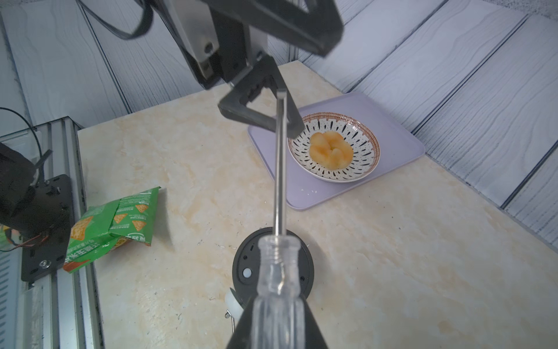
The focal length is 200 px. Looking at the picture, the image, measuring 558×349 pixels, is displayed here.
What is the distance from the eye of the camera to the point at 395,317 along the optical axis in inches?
11.43

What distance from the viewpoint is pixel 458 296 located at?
0.306m

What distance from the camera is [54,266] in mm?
302

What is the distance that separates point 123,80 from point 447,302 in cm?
82.6

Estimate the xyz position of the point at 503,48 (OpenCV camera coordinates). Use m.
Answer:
(0.394, -0.222, 0.340)

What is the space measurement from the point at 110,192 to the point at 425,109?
701 millimetres

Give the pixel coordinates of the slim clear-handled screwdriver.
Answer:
(279, 265)

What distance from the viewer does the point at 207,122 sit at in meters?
0.504

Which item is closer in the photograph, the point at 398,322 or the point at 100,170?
the point at 398,322

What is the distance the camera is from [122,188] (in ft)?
1.286

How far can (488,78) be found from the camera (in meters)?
0.364

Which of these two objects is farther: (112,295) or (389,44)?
(389,44)

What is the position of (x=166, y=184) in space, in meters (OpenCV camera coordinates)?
(-0.226, -0.001, 0.400)

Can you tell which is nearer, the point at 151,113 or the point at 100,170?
the point at 100,170

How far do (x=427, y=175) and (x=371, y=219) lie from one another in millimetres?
183

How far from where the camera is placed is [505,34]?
333 mm

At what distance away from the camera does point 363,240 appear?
352mm

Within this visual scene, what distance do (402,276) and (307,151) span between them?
11.05 inches
